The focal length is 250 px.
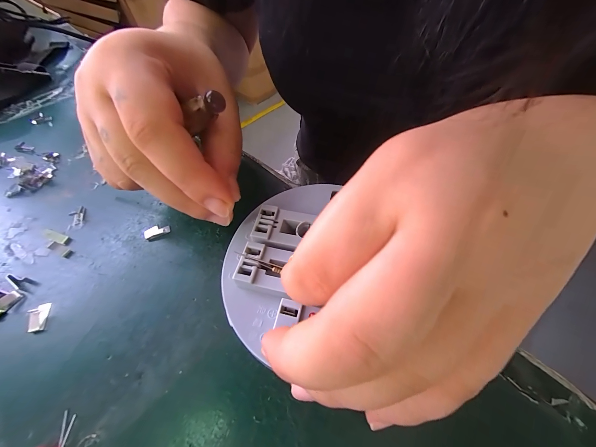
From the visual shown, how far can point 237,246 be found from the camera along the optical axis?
0.450ft

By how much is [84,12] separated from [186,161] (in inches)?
56.63

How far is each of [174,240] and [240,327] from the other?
0.08 metres

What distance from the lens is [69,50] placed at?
32.3cm

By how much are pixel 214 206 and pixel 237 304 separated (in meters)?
0.05

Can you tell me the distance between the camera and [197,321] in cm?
12.8

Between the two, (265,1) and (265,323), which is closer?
(265,323)

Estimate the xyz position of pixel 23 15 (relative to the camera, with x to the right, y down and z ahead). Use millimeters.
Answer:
(-324, -246, 297)

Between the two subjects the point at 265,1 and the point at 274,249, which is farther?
the point at 265,1

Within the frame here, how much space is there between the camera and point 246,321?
0.11m

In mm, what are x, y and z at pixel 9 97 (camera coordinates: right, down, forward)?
(-294, -128, 256)

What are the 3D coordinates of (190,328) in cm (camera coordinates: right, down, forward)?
(-5.3, 5.3, 12.6)

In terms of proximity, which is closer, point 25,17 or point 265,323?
point 265,323

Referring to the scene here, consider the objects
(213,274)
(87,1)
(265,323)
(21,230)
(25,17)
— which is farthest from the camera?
(87,1)

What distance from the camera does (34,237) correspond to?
0.530ft

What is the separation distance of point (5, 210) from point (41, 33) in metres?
0.30

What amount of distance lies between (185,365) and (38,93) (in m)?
0.33

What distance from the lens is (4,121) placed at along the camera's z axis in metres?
0.24

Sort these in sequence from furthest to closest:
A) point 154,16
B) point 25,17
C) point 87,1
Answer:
point 154,16, point 87,1, point 25,17

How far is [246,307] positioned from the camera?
117 mm

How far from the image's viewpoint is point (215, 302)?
13.3 cm

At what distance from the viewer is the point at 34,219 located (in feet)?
0.56

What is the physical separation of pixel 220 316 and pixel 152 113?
96 millimetres
